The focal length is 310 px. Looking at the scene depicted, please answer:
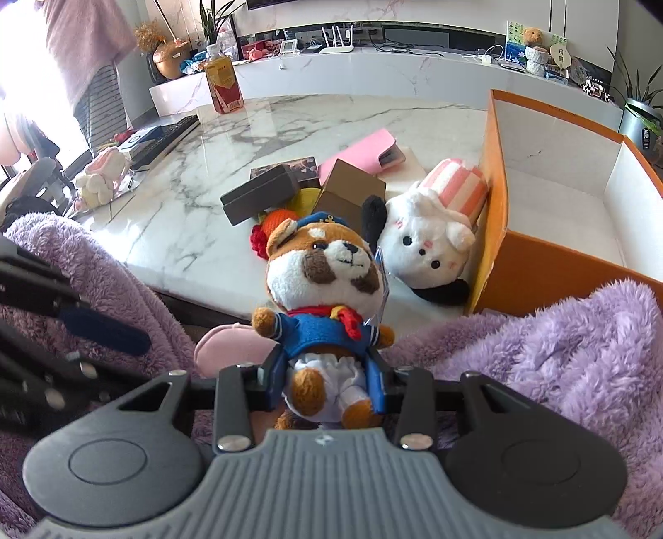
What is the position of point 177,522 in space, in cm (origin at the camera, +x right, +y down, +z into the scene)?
(-2.3, 3.8, 3.4)

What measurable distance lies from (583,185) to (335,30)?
1.893 m

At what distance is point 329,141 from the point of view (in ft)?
1.654

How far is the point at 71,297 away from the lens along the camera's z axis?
135mm

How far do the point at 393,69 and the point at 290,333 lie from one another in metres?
1.858

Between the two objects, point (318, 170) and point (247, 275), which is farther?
point (318, 170)

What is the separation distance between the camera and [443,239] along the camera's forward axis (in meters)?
0.223

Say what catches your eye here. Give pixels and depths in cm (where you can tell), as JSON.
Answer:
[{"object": "marble table", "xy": [290, 120], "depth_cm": 59.2}, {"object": "pink striped hat", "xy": [457, 186], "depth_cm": 22.9}, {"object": "brown carton", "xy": [348, 191], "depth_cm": 31.0}, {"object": "orange box", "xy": [497, 199]}, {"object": "sailor dog plush", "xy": [327, 290], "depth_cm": 13.3}, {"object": "dark grey box", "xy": [259, 197], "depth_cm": 30.2}]

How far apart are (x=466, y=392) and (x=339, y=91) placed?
2.007 m

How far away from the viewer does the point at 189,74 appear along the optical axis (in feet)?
6.125

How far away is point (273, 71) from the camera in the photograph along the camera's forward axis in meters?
1.693

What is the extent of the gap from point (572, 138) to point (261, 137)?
0.540 metres

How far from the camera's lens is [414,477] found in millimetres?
47

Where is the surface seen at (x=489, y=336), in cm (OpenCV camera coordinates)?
(9.7, 3.4, 16.6)

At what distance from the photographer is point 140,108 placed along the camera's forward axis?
2.139 meters

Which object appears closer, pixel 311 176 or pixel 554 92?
pixel 311 176

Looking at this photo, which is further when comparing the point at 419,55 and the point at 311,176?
the point at 419,55

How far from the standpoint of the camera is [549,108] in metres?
0.284
